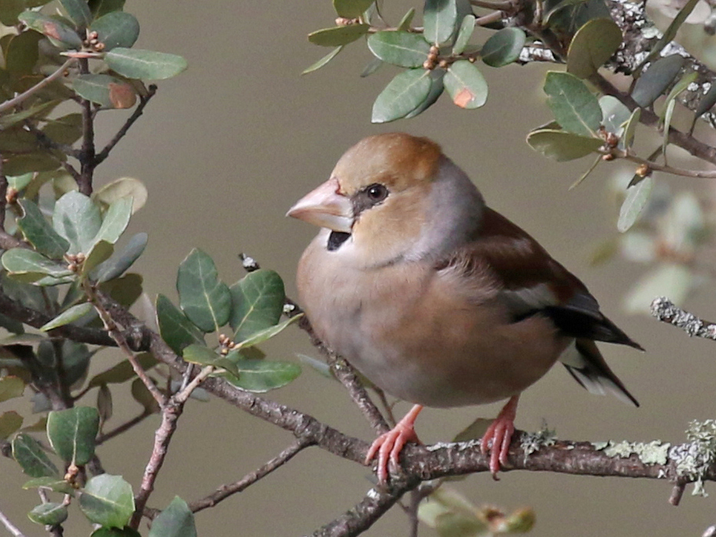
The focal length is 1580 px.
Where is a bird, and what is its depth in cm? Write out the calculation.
Pixel: (441, 292)
Endpoints: (321, 186), (636, 404)
Size in pixels = sqrt((636 - 321)^2 + (404 - 186)^2) = 383 px
Real size: about 13.5 cm
Distance from the camera = focal length * real size / size in pixels = 1580 * 13.5 / 383 = 55.7 cm
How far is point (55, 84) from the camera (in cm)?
46.9
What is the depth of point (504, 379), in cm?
55.2
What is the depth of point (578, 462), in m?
0.47
